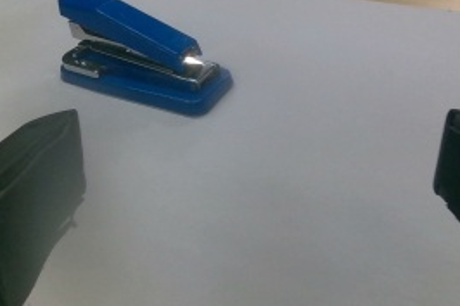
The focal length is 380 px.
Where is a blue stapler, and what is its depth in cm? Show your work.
Location: (134, 59)
Edge pixels: (128, 100), (152, 18)
Span in pixels = sqrt((152 - 128)**2 + (100 - 18)**2) = 85 px
True span ~ 5.8 cm
Depth = focal length * true span / span in pixels = 380 * 5.8 / 85 = 25.9 cm
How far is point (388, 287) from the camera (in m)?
0.145
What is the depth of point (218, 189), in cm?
19.2
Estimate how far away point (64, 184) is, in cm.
8.1
